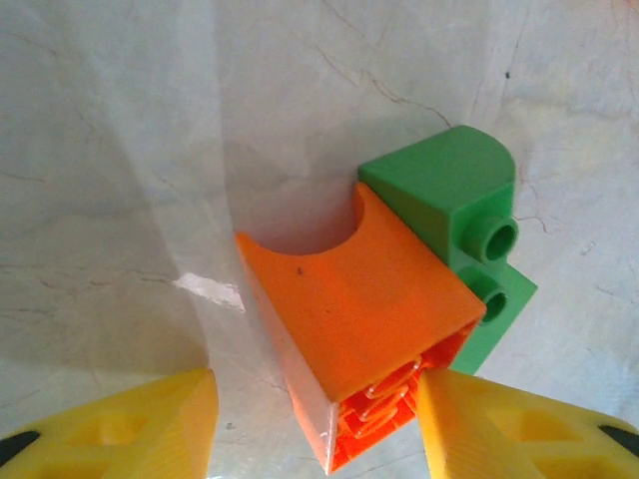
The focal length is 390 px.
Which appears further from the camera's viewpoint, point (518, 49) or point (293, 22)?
point (518, 49)

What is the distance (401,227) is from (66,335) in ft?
0.22

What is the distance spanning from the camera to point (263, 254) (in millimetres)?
74

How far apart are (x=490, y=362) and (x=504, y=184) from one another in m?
0.12

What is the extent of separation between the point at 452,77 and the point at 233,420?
0.10 m

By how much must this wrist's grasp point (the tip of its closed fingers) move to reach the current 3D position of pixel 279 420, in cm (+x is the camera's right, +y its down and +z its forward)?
(-1.1, 1.7, 2.1)

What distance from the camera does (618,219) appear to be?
0.16m

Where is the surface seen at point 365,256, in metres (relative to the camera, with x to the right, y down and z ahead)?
(0.009, 0.003, 0.072)

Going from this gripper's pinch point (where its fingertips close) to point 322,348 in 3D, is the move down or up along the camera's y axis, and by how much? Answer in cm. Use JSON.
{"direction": "up", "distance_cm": 1.9}

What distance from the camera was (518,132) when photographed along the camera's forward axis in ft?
0.36

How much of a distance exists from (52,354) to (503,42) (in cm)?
11.9

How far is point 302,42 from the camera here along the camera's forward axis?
0.07m

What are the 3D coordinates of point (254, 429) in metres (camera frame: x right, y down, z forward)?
(-0.017, 0.053, 0.110)

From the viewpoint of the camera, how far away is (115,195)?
67 mm

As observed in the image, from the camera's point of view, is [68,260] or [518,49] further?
[518,49]

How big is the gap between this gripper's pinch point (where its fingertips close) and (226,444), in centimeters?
3.6

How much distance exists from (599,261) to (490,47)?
127 millimetres

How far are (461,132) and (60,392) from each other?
0.10 meters

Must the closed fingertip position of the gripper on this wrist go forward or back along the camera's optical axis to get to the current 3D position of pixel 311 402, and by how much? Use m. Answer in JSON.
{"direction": "back", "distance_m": 0.018}

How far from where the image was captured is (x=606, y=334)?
0.21 meters

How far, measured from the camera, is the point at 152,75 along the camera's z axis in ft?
0.20

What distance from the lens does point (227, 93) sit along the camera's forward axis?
0.225 feet

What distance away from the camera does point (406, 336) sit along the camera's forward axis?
6.1cm

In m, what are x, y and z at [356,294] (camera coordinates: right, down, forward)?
(0.007, 0.009, 0.066)
